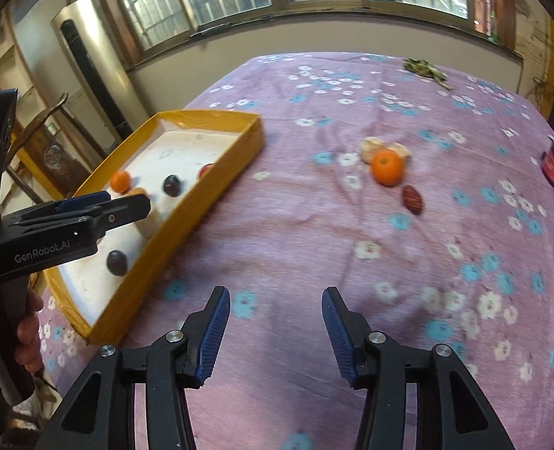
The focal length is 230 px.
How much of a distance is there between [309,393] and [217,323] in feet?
0.30

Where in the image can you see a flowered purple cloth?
[351, 244]

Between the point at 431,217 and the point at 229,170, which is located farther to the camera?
the point at 229,170

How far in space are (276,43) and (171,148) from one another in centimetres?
116.0

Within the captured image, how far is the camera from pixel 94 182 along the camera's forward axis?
0.945 ft

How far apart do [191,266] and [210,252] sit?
23mm

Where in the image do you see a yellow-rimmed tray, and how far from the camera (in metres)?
(198, 202), 0.219 metres

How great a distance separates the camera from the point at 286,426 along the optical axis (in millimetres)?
113

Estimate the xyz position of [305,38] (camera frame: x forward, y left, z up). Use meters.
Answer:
(0.962, -0.157, 1.014)

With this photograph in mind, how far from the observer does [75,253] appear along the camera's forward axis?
0.272 feet

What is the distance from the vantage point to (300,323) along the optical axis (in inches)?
6.19

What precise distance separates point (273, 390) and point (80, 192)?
376mm

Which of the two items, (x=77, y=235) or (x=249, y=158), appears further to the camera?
(x=249, y=158)

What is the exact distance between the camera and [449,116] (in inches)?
10.66

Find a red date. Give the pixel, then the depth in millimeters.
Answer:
(412, 199), 185 millimeters

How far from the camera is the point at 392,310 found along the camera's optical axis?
0.482 feet

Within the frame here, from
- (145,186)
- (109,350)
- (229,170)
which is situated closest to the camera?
(109,350)

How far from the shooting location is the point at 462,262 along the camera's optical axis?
0.494 ft

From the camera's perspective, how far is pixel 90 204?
166 millimetres

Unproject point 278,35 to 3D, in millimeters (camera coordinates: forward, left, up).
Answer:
(989, -12, 1063)
